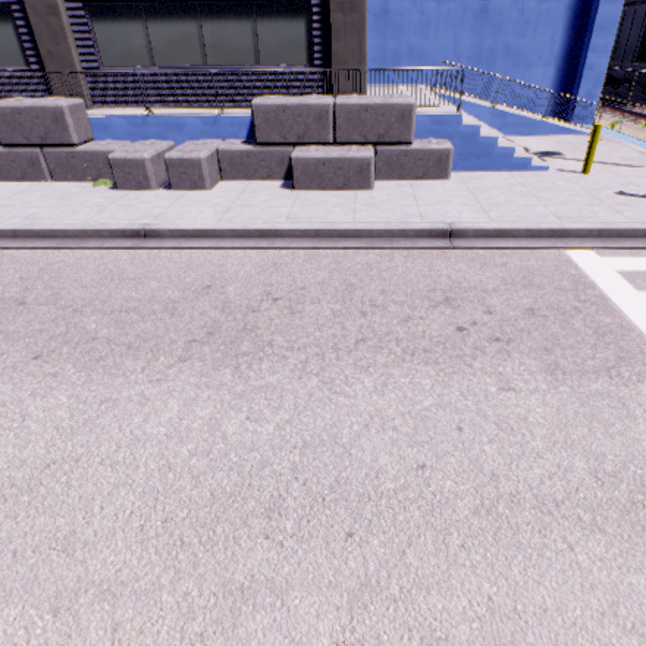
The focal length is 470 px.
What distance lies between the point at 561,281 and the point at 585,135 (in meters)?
14.2

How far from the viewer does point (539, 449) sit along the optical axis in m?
4.30

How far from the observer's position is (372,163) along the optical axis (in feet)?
37.6

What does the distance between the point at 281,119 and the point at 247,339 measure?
7748 mm

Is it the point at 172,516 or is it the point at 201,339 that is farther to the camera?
the point at 201,339

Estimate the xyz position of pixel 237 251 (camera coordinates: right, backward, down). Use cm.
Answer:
(-160, -918, -129)

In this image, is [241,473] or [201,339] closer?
[241,473]

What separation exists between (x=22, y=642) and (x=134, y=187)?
10945 mm

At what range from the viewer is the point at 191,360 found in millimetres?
5935

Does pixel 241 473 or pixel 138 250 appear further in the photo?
pixel 138 250

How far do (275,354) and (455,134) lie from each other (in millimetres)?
9670

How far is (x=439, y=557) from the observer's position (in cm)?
338

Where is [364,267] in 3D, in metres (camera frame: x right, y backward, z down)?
(0.75, -8.31, -0.92)

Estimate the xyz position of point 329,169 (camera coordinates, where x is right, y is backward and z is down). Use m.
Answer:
(0.19, -11.60, -3.57)

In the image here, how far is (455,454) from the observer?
14.1ft

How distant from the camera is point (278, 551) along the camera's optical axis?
350 cm

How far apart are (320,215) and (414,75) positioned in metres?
14.4

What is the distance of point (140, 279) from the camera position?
8.17 metres

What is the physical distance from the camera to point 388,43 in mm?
20772

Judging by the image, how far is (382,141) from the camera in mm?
12158

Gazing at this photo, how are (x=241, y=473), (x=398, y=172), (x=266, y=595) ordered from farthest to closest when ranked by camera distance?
(x=398, y=172), (x=241, y=473), (x=266, y=595)

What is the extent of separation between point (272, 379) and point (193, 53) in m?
12.2

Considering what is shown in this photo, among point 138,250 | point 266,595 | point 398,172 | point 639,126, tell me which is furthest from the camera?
point 639,126
